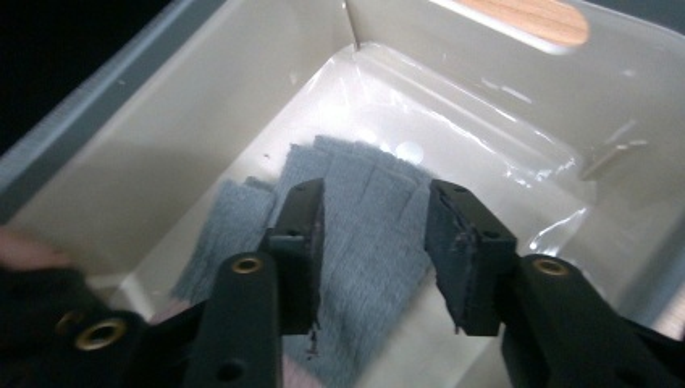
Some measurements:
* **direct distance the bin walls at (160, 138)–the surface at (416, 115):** 0.138 m.
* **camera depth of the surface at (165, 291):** 0.202 m.
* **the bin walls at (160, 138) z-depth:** 0.177 m.
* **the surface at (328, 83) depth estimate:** 0.224 m.
